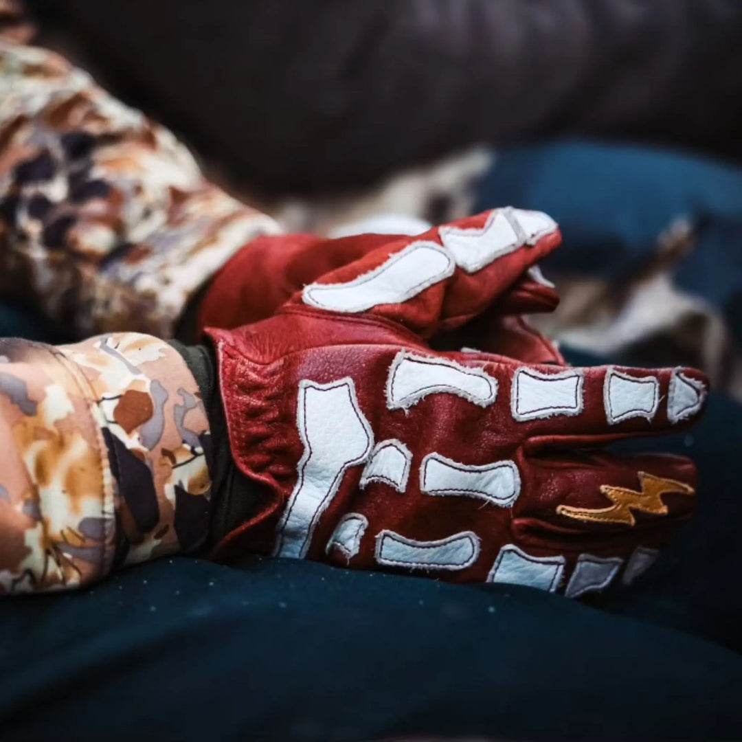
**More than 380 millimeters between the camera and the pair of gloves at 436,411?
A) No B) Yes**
B) Yes

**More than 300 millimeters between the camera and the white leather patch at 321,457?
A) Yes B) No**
A) Yes

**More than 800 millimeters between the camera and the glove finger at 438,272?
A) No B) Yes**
A) No

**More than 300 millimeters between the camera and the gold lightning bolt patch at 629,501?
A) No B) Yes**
B) Yes

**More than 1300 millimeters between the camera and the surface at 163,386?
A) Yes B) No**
B) No

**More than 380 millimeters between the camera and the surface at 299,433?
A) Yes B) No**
A) Yes

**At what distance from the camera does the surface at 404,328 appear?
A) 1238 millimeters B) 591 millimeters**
B) 591 millimeters

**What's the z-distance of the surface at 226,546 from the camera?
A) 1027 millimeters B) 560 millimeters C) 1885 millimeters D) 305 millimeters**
B) 560 millimeters

